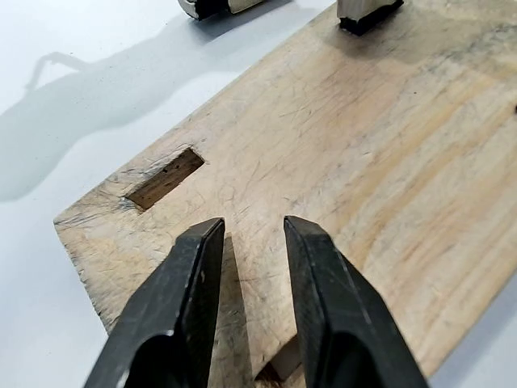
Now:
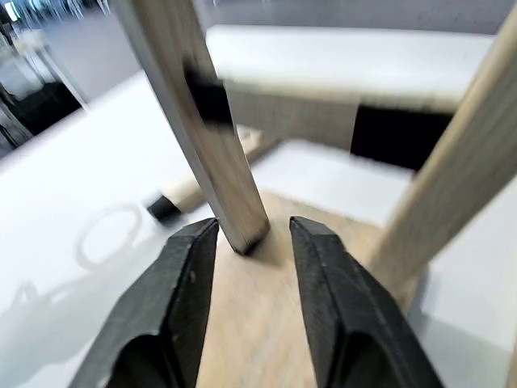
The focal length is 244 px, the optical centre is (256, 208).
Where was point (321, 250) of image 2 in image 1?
on the gripper
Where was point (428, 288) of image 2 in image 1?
out of view
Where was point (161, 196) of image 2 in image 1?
out of view
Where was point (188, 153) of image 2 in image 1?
out of view
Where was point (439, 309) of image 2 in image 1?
out of view
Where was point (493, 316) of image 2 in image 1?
out of view
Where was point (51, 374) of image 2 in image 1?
[36, 179]
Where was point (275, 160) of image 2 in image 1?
out of view
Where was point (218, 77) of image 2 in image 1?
out of view
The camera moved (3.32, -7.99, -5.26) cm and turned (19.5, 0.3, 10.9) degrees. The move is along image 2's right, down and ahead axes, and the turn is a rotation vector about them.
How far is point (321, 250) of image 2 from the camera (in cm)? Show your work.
Match in image 1: it moves with the camera, so can't triangulate
Depth ~ 7.1 cm
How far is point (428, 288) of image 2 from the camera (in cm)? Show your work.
Match in image 1: out of view, so can't triangulate
Depth ~ 17.1 cm
